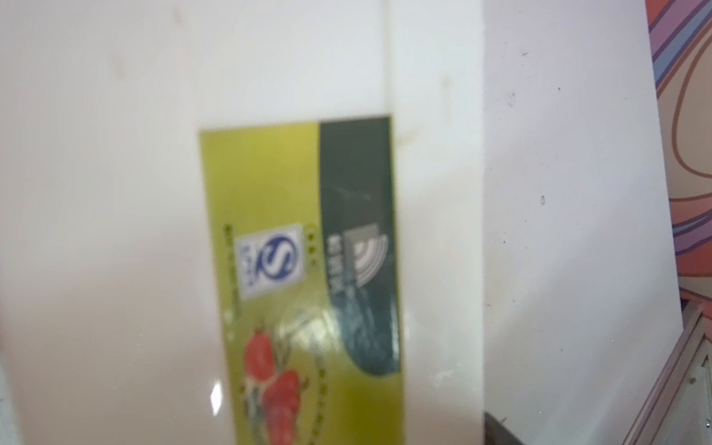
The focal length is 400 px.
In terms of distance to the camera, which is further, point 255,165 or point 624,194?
point 624,194

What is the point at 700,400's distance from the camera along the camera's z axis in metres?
0.546

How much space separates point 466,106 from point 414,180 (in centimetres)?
1.5

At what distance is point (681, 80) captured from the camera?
0.450m

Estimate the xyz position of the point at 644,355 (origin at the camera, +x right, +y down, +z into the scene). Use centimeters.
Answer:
(25.9, 11.5, 43.2)

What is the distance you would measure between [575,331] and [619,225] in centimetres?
9.9

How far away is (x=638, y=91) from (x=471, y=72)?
39.3 cm

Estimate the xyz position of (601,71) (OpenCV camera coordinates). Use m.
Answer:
(0.181, -0.109, 0.343)

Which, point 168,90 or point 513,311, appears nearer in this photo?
point 168,90

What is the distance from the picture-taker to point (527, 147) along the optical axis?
0.281 meters

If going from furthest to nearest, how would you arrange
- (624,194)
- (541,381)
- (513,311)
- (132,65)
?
(624,194) → (541,381) → (513,311) → (132,65)

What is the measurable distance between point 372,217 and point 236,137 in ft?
0.080

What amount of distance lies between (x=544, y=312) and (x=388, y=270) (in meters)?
0.272

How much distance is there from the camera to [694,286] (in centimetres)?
53.3

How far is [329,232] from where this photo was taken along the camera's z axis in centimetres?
6.0

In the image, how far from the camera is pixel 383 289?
68 mm

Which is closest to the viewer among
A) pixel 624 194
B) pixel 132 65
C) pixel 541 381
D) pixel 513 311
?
pixel 132 65

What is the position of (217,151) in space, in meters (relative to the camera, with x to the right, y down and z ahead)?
(-0.019, -0.009, 0.051)

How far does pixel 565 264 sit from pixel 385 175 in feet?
0.970

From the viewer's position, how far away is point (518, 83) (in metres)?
0.270

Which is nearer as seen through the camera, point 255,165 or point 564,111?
point 255,165

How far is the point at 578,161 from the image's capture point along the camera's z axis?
327 mm

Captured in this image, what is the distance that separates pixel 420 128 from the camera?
6.6cm
